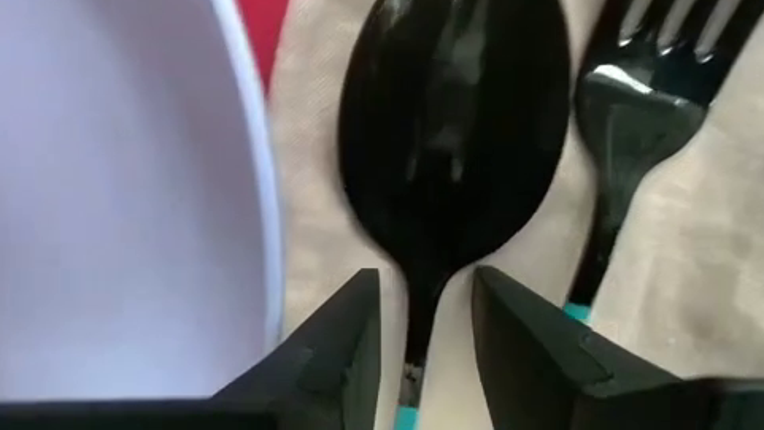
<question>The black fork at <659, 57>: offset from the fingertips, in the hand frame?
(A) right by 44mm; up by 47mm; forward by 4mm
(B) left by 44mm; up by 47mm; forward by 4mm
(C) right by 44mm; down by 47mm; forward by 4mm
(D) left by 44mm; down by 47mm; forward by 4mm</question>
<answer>(A) right by 44mm; up by 47mm; forward by 4mm</answer>
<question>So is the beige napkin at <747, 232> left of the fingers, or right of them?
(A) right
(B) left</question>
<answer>(A) right</answer>
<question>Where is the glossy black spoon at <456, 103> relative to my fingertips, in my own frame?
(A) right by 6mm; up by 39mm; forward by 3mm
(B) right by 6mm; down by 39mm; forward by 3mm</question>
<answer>(A) right by 6mm; up by 39mm; forward by 3mm</answer>
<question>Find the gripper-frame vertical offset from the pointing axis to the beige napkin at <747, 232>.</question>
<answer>up by 15mm</answer>
